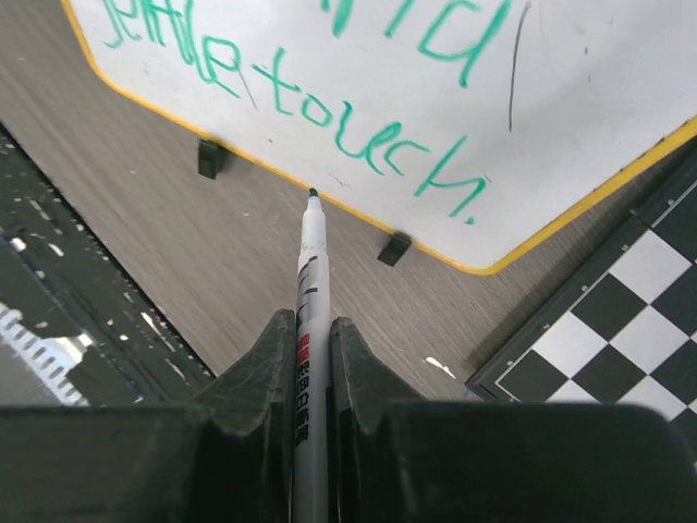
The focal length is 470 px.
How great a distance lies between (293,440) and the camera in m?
0.102

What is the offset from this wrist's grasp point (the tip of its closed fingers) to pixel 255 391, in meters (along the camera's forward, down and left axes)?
(-0.064, 0.004, 0.007)

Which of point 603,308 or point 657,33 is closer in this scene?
point 657,33

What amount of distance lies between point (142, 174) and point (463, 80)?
0.836ft

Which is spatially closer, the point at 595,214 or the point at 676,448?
the point at 676,448

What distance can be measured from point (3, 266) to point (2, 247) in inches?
0.62

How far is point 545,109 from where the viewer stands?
7.67 inches

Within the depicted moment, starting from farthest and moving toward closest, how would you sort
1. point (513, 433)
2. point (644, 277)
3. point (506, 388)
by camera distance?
point (506, 388) → point (644, 277) → point (513, 433)

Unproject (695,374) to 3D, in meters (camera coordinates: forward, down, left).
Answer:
(0.325, 0.076, -0.233)

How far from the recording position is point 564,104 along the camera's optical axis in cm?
19.0

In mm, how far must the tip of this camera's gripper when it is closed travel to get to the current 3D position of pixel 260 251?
215

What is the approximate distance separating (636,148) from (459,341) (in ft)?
0.643

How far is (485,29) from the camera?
17.5 cm

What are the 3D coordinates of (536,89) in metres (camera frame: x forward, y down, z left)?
(0.188, -0.067, -0.073)

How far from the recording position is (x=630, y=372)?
32.8 cm

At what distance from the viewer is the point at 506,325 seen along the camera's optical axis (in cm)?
35.1

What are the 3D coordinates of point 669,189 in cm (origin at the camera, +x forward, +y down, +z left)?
(30.2, -4.5, -20.0)

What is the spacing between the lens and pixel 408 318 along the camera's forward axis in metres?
0.356

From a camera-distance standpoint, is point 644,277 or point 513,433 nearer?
point 513,433

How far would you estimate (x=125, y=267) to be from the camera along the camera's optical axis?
0.367 m

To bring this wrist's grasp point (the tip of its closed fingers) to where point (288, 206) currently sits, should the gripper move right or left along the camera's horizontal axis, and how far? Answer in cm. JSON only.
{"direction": "left", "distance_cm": 3.4}

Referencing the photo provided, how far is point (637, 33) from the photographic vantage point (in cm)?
15.8

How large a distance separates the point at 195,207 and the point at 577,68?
26.8 cm

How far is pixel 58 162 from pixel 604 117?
365mm

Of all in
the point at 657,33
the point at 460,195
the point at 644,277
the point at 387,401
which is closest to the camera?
the point at 387,401

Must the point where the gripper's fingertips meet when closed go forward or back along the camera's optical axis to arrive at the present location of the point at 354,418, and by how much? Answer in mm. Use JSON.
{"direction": "back", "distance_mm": 80}

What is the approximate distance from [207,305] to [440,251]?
185 mm
